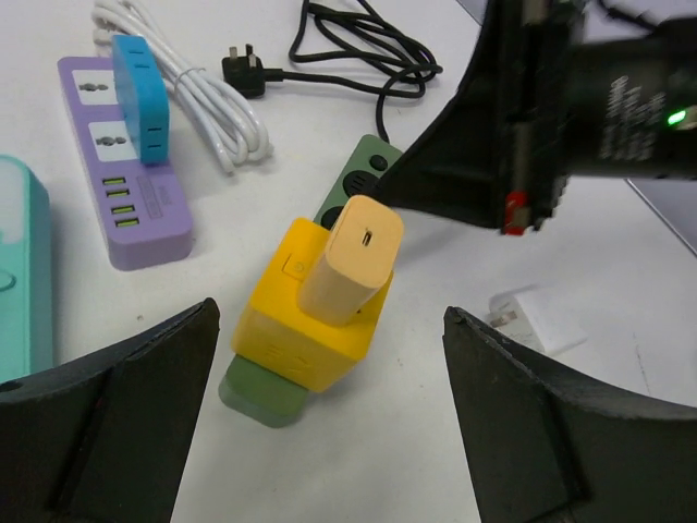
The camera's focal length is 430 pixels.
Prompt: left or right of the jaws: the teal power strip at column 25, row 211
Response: left

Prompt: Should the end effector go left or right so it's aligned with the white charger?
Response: right

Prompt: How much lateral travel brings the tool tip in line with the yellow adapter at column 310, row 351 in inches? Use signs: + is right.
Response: -0.4

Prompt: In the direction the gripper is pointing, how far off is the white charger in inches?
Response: 3.8

